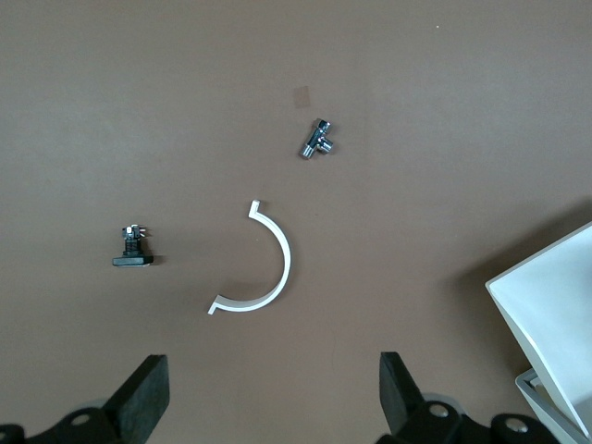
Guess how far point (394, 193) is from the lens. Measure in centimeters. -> Maybe 54.3 cm.
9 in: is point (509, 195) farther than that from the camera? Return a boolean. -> True
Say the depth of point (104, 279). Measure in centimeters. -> Looks like 58.1 cm.
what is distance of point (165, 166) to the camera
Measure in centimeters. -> Somewhere near 54.8 cm.
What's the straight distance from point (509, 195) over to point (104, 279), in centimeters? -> 65.1 cm or so.
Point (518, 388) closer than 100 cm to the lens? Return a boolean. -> True
